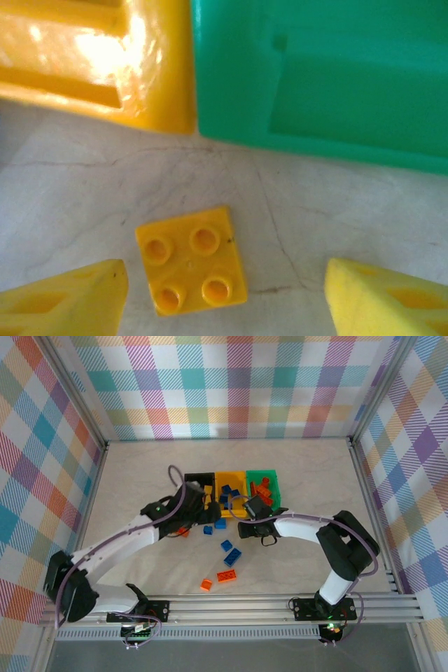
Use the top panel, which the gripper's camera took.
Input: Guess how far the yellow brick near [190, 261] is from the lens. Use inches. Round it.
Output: 3 in.
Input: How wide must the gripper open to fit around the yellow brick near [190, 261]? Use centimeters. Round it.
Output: 3 cm.
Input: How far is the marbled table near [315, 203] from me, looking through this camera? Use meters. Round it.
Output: 0.09 m.
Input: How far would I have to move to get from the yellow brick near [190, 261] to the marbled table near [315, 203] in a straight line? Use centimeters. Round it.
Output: 5 cm.
